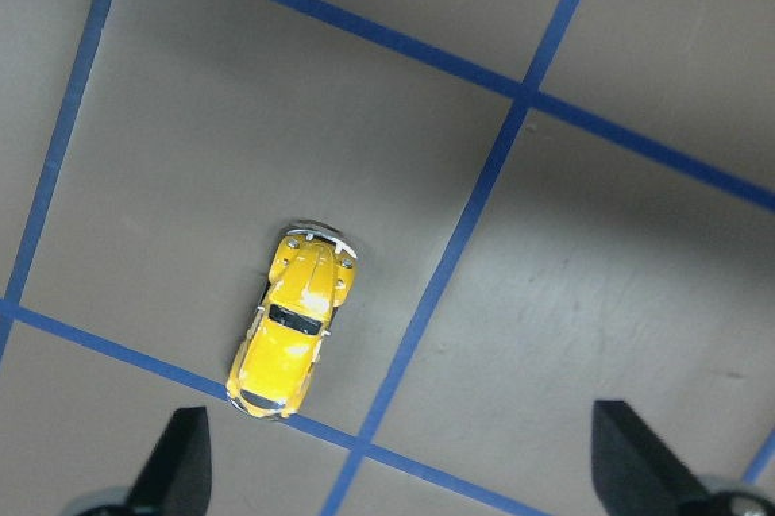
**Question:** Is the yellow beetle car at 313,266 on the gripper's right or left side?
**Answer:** left

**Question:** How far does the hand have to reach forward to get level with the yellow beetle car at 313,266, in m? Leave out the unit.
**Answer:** 0.194

